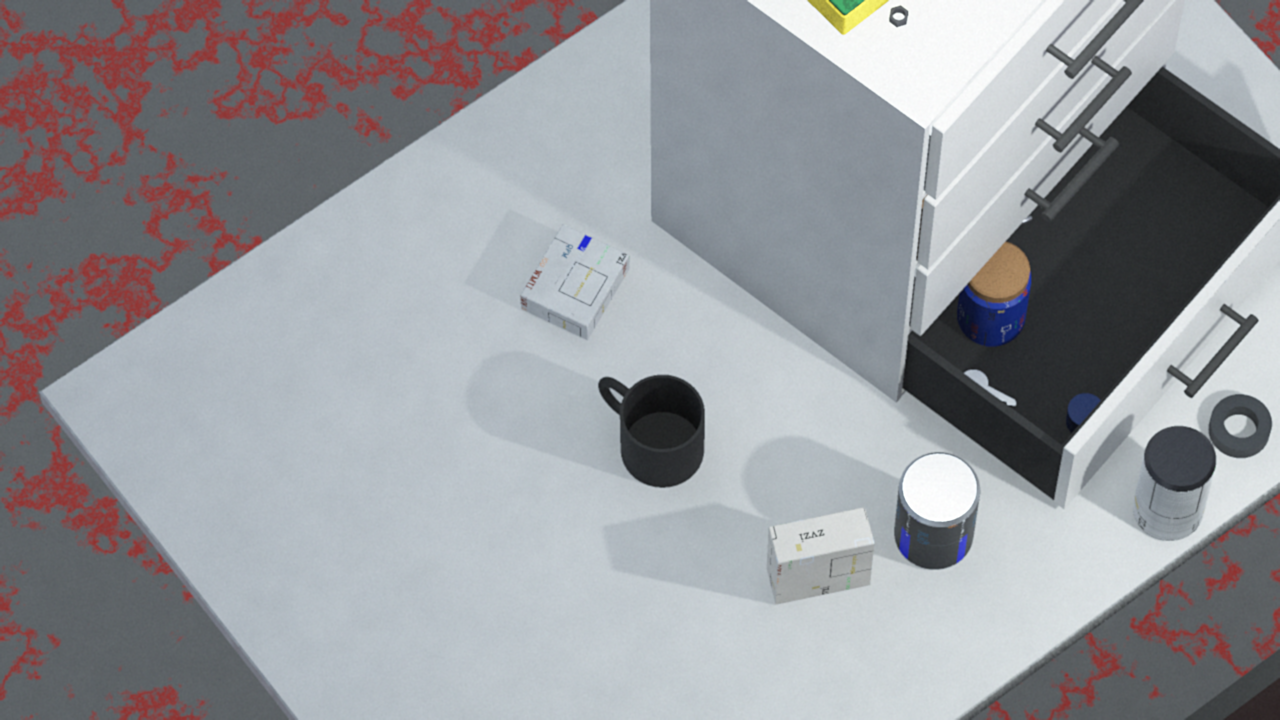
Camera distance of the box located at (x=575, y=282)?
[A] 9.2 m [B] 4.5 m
B
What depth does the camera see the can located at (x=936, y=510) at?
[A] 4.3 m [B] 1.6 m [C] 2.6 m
A
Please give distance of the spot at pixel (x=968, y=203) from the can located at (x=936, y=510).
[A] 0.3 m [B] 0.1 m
A
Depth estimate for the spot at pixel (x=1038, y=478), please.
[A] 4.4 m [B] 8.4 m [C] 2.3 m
A
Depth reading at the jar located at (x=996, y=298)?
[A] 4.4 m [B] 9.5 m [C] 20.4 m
A
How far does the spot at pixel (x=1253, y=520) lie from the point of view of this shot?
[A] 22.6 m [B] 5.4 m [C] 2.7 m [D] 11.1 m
B
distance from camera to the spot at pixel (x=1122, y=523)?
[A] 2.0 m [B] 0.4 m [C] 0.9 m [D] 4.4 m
D
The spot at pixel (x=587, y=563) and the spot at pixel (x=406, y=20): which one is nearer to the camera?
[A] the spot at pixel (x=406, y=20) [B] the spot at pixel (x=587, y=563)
B
